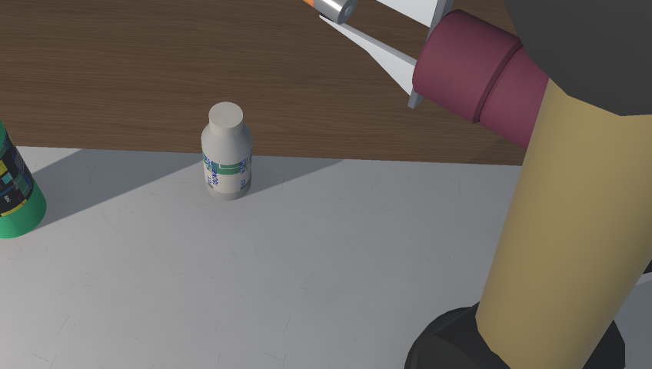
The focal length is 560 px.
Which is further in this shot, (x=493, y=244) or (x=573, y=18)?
(x=493, y=244)

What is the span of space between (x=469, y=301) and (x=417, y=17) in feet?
0.946

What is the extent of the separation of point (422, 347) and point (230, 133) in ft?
0.793

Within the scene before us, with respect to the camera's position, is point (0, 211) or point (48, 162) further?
point (48, 162)

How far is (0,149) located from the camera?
17.63 inches

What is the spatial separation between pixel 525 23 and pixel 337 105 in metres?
1.668

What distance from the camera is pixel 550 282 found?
0.989ft

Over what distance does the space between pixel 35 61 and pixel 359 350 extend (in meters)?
1.711

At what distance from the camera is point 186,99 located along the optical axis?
5.944 ft

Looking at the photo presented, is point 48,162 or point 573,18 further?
point 48,162

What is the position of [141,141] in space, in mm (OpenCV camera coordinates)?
(-559, -131, 1705)

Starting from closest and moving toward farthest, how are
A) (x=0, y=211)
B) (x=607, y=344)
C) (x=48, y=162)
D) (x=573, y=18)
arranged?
(x=573, y=18) → (x=607, y=344) → (x=0, y=211) → (x=48, y=162)

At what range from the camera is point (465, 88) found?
0.377 metres

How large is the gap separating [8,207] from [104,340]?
14.3 cm

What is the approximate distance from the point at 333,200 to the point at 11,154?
11.80 inches

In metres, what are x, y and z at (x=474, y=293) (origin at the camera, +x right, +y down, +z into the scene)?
(0.147, 0.108, 0.558)

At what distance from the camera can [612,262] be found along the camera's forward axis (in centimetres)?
27.8

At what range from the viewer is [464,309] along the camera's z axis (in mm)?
511

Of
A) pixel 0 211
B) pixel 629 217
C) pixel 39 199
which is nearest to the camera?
pixel 629 217

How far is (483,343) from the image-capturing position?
0.383 metres

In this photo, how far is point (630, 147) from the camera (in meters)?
0.230

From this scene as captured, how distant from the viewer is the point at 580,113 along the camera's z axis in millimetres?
237

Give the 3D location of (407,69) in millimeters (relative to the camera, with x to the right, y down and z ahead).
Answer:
(63, -88, 434)
